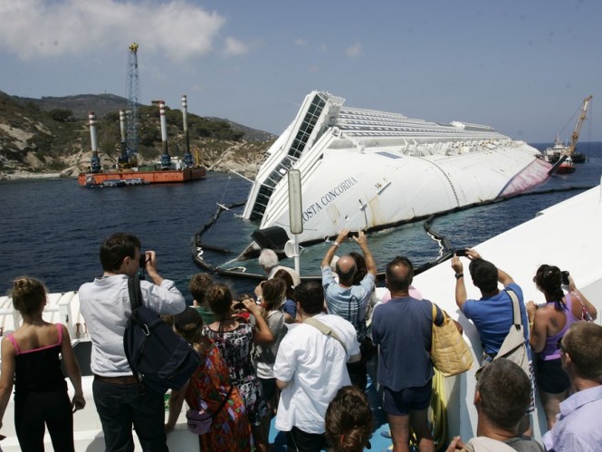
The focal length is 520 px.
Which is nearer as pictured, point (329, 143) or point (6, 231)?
point (329, 143)

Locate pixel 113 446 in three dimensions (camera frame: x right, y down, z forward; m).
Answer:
(-1.44, 1.69, 3.94)

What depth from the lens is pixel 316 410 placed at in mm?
4067

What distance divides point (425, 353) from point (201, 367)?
1810mm

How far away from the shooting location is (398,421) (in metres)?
4.43

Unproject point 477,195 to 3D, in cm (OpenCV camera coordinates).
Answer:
(1422, -248, 4200)

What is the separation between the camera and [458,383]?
15.6 feet

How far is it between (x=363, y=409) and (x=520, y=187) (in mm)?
53507

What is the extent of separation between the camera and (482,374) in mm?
2904

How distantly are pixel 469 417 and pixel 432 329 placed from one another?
1.14 m

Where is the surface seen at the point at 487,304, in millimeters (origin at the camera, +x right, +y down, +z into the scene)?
(1585, 670, 4433)

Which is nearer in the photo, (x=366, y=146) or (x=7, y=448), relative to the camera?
(x=7, y=448)

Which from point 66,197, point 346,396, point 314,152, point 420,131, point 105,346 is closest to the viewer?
point 346,396

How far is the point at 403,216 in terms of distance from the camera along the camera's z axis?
32.8 metres

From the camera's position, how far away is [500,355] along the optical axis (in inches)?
171

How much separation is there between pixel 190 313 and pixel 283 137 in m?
40.4

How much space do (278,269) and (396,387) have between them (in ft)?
6.94

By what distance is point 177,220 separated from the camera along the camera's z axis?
1863 inches

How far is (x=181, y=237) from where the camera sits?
38347 mm

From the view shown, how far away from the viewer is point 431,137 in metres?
56.2

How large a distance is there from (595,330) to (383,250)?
23.8 m

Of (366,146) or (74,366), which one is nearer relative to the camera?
(74,366)

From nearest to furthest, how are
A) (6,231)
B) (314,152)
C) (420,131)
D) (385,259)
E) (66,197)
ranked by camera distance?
(385,259) < (314,152) < (6,231) < (420,131) < (66,197)
